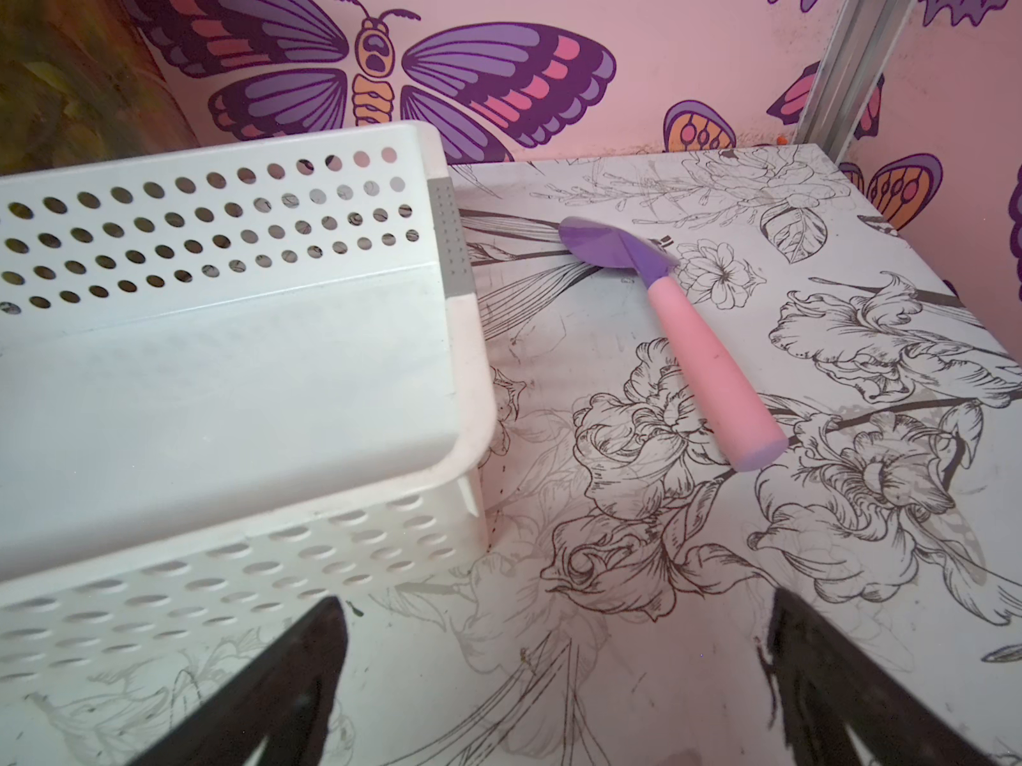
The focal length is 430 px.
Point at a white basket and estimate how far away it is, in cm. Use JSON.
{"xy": [223, 392], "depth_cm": 22.6}
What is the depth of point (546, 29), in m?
0.349
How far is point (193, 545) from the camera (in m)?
0.103
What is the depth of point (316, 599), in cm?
16.1
